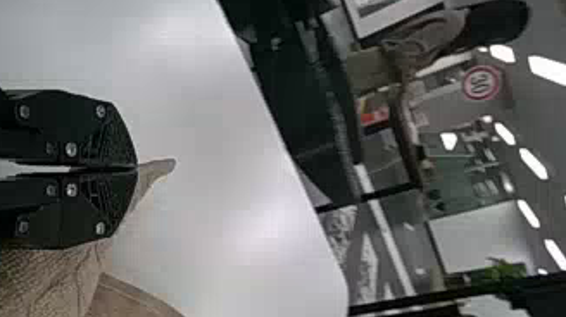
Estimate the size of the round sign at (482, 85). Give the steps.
Physical size ≈ 42.2 cm
Edge pixels: (482, 66), (482, 100)
Apparent size = 100 - 66 = 34 px
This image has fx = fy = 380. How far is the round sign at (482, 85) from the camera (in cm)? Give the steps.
Depth = focal length * physical size / apparent size = 380 * 42.2 / 34 = 471.6 cm
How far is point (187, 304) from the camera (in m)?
0.326
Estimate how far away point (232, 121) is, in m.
0.512
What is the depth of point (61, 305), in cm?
21.3
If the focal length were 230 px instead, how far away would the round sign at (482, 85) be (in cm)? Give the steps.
Depth = focal length * physical size / apparent size = 230 * 42.2 / 34 = 285.5 cm
